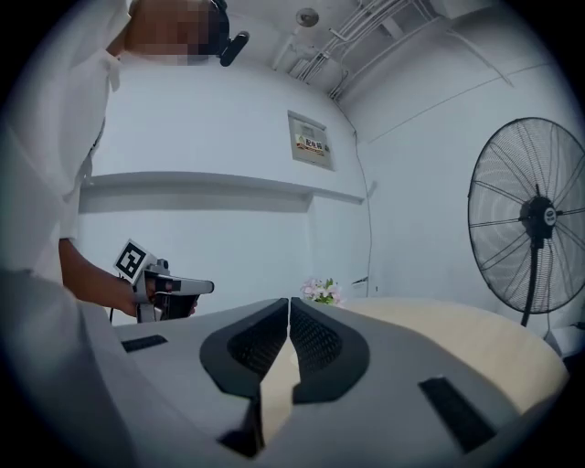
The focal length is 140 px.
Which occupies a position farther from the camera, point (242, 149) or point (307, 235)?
point (307, 235)

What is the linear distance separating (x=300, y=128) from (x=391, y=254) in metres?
1.405

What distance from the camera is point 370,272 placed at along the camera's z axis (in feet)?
4.301

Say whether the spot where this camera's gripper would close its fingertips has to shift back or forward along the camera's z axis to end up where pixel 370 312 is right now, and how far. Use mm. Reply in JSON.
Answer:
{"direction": "forward", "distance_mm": 402}

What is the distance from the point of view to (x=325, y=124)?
1.164 meters

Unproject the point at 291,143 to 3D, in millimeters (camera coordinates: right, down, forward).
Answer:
(-25, -670, 951)

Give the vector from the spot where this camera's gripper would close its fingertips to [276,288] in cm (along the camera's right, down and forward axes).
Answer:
(-11.2, 32.8, 77.3)

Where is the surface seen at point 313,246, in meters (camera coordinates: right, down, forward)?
(0.138, 0.112, 1.014)

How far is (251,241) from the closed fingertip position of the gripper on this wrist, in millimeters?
782

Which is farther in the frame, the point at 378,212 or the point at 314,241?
the point at 378,212

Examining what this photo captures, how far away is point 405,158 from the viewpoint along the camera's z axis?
0.954m

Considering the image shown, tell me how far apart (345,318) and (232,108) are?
1.204 meters

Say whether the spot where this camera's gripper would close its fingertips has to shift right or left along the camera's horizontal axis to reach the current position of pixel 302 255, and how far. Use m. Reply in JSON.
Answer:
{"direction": "right", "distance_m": 0.064}

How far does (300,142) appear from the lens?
3.306 feet

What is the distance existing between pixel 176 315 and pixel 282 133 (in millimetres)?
1129

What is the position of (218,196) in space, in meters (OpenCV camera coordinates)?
(-0.464, -0.210, 0.780)

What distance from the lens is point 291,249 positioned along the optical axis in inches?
38.17

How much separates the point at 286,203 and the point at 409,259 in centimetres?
115.4

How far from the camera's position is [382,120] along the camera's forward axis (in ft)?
3.440

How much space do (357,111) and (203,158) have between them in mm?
1735

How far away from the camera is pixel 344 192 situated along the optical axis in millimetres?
1102

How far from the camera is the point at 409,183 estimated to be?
0.965m

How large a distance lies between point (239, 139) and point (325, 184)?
2.218 ft

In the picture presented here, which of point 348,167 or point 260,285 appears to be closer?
point 260,285

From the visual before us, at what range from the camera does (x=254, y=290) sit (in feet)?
2.650
